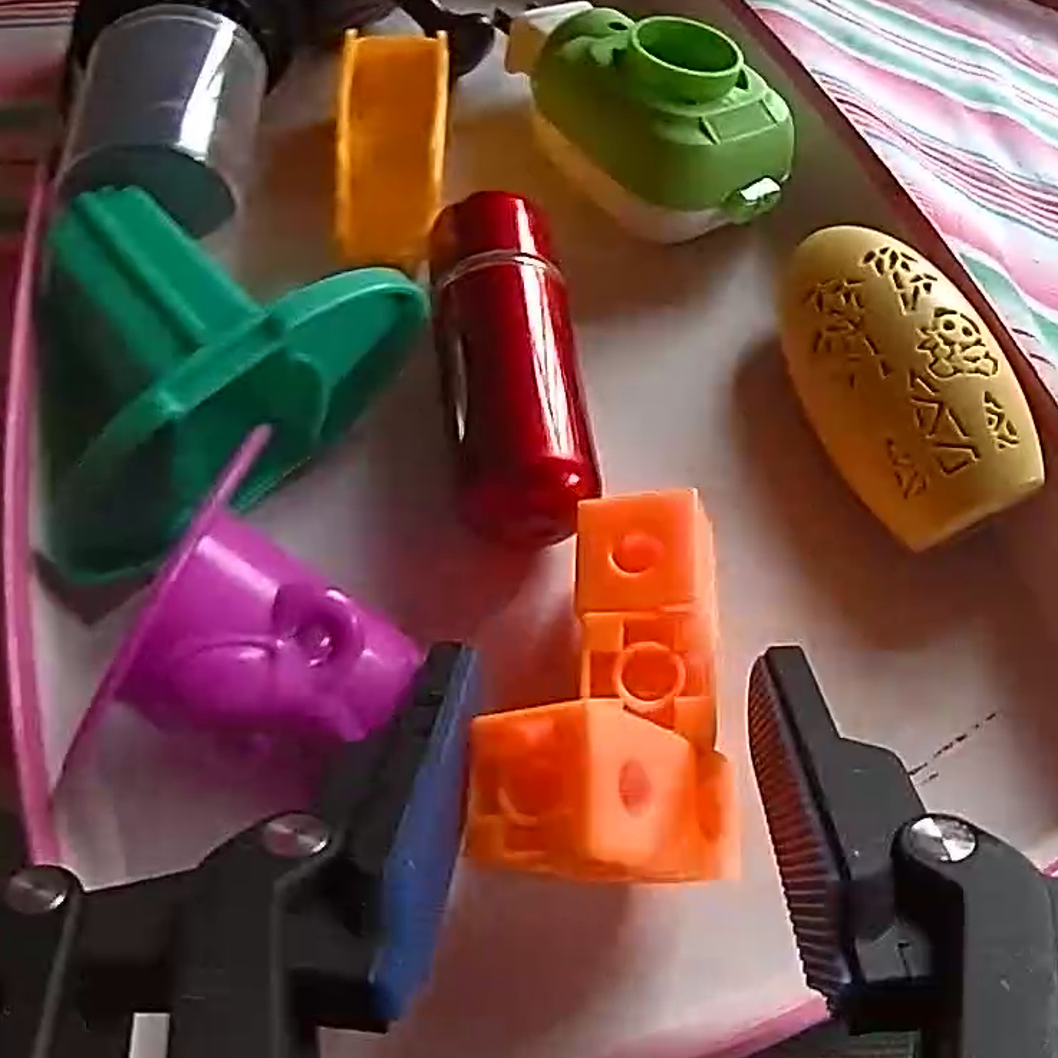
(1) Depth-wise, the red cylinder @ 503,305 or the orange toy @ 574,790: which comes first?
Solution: orange toy
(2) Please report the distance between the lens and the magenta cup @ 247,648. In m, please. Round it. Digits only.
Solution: 0.10
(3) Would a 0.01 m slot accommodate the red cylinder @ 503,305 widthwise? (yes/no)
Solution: No.
